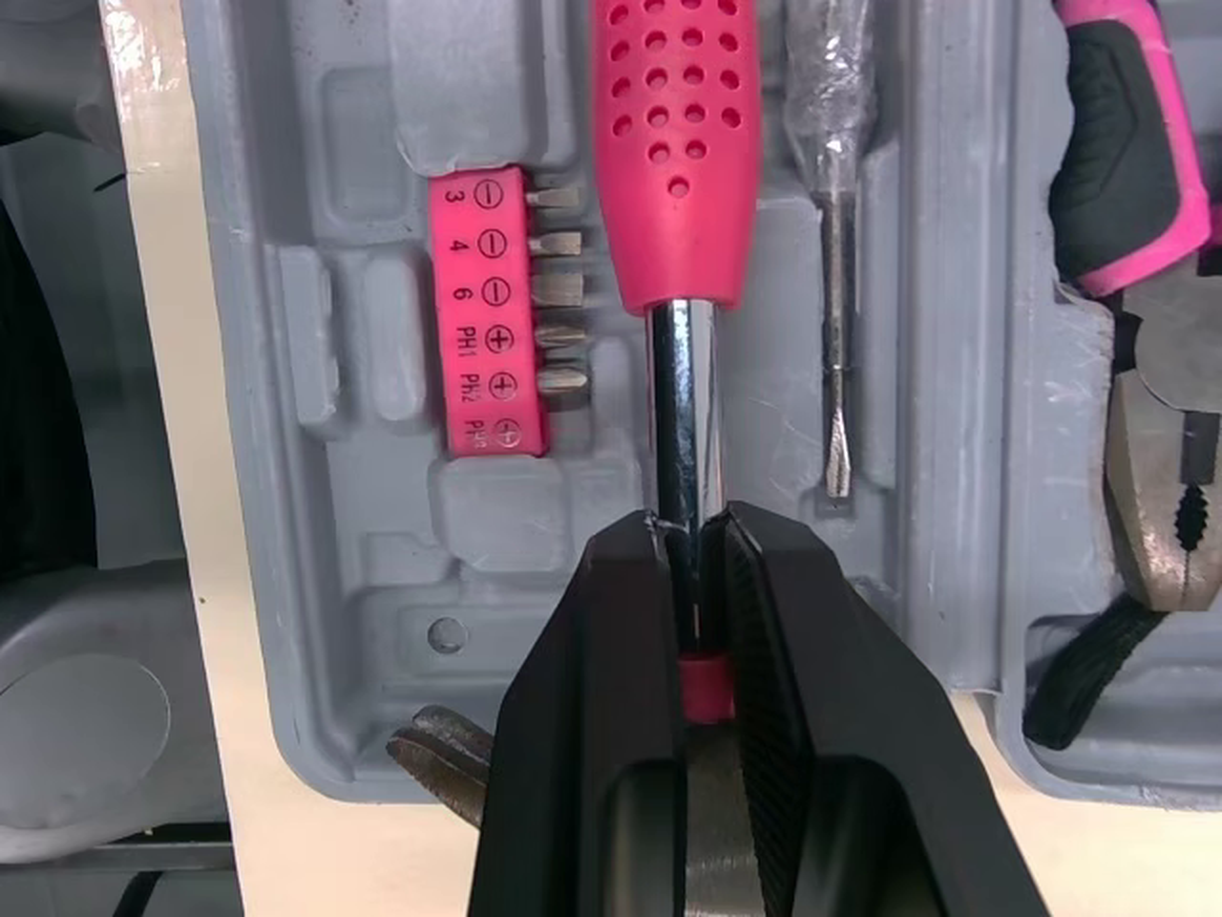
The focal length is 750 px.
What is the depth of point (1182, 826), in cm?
14.5
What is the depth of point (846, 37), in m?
0.114
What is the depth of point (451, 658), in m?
0.144
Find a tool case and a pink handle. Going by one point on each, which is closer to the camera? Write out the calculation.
Tool case: at (413, 564), depth ≈ 14.0 cm
Pink handle: at (676, 65), depth ≈ 9.2 cm
Depths: 9.2 < 14.0
Answer: pink handle
